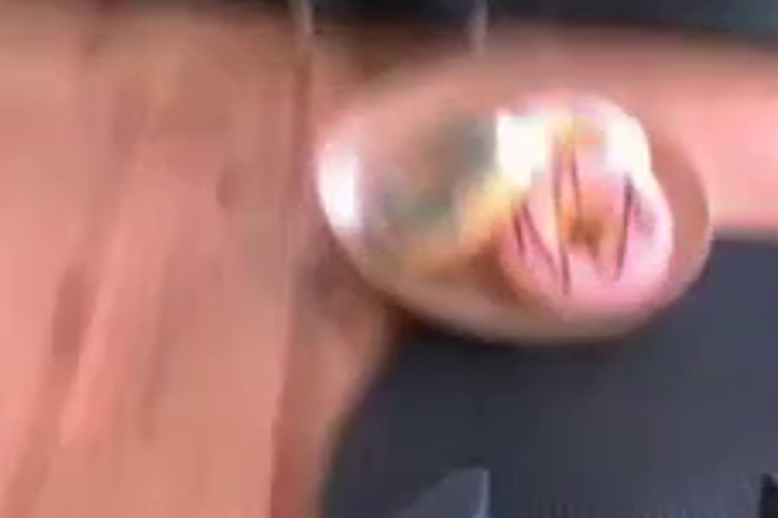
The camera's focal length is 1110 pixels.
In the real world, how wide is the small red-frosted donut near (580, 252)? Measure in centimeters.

That'd be about 7.4 centimeters.

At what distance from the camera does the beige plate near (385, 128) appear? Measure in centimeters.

About 57.6 centimeters from the camera.

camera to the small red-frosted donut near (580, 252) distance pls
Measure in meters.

About 0.512 meters from the camera.

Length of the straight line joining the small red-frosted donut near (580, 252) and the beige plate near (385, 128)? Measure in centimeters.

Straight line: 13.6 centimeters.

